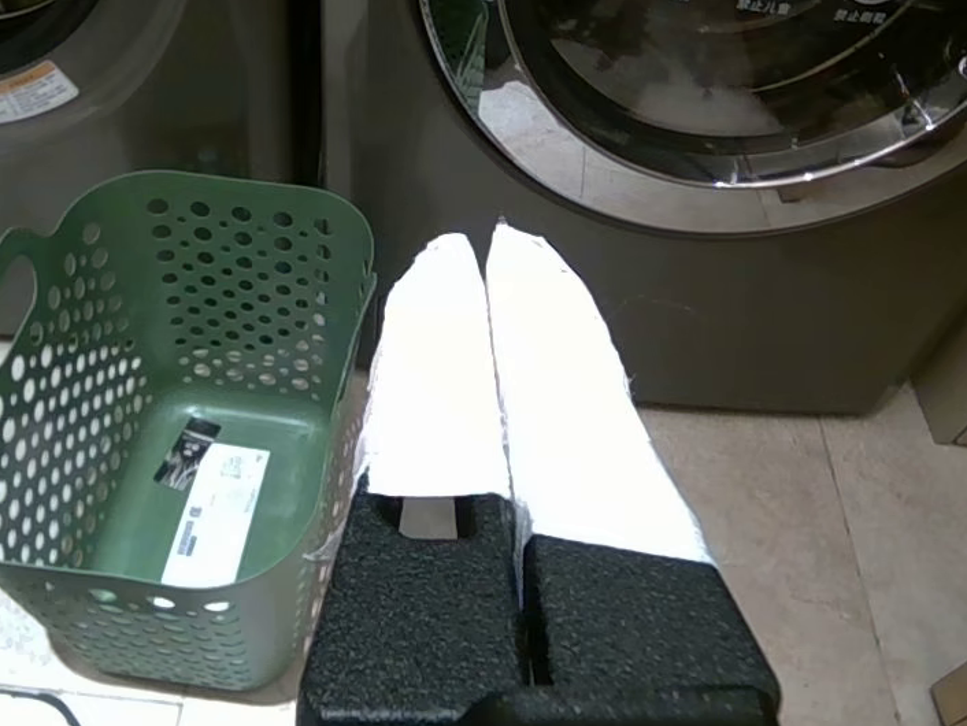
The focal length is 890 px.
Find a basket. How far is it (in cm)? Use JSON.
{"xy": [159, 418], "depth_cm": 97.4}
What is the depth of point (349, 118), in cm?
79.2
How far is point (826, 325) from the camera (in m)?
0.91
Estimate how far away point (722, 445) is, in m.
1.02
